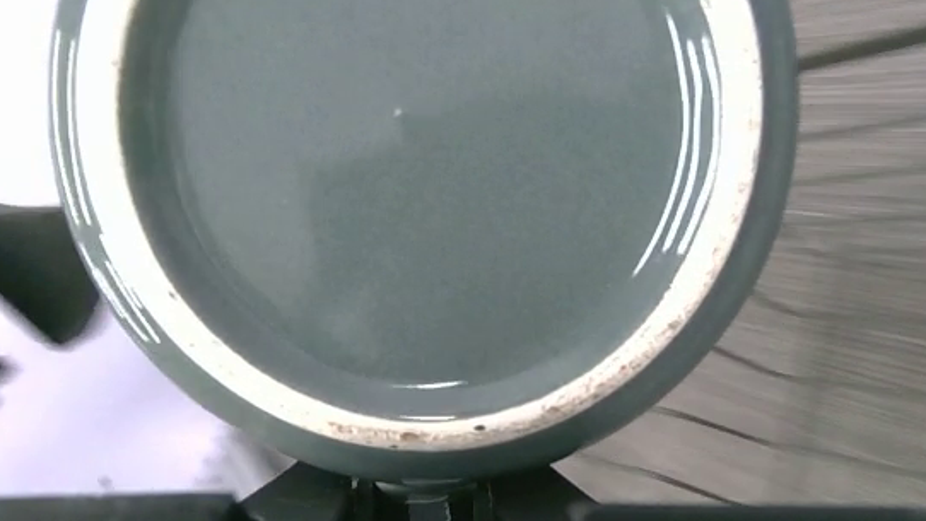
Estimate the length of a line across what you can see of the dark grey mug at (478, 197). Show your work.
Actual size: about 8.6 cm
Edges: (62, 197), (785, 197)
Size in pixels = 785 - 62 = 723 px
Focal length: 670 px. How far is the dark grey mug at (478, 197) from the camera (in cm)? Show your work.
Depth = focal length * actual size / size in pixels = 670 * 8.6 / 723 = 8.0 cm
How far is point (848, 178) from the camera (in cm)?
32.0
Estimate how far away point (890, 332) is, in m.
0.286
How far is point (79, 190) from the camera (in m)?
0.079
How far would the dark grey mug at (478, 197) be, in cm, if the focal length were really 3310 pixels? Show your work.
Depth = focal length * actual size / size in pixels = 3310 * 8.6 / 723 = 39.4 cm
